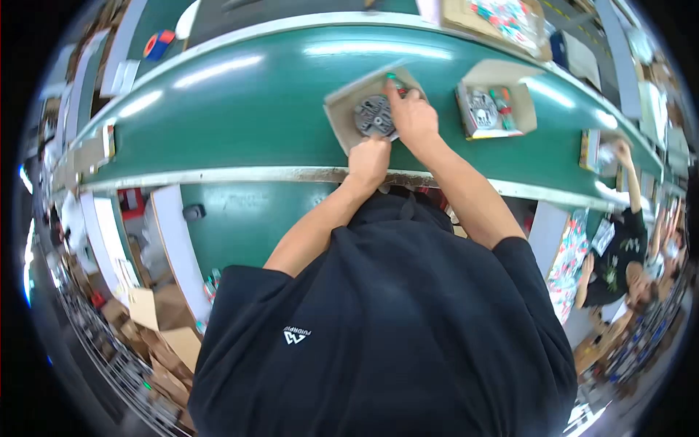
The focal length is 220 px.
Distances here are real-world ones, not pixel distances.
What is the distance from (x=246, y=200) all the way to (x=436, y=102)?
0.596 m

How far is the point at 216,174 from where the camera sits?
0.570 m

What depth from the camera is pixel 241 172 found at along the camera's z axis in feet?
1.872

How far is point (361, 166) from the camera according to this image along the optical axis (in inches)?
16.70

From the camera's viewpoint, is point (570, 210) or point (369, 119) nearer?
point (369, 119)

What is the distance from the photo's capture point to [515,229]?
266 millimetres

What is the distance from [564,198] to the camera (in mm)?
534

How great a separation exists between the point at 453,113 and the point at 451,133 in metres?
0.056

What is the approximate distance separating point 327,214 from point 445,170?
0.207 metres

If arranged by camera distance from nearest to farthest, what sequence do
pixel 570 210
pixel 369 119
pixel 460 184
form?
1. pixel 460 184
2. pixel 369 119
3. pixel 570 210

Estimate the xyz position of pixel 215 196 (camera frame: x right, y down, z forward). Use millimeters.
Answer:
(-465, -60, 596)

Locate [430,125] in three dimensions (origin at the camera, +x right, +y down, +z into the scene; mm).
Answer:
(124, -163, 369)

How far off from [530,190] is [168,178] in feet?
3.927

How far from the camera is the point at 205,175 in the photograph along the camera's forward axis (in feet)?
1.861

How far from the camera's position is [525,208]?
1195mm

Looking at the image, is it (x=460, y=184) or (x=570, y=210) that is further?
(x=570, y=210)

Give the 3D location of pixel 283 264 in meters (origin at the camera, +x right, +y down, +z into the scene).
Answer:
(-0.117, 0.073, 0.315)

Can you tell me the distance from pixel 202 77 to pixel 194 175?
20.69 inches

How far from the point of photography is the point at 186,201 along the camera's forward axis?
1.990 feet

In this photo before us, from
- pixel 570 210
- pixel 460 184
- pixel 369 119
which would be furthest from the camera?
pixel 570 210

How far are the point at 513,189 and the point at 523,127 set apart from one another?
18.7 cm

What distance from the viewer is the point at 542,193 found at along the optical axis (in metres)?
0.535
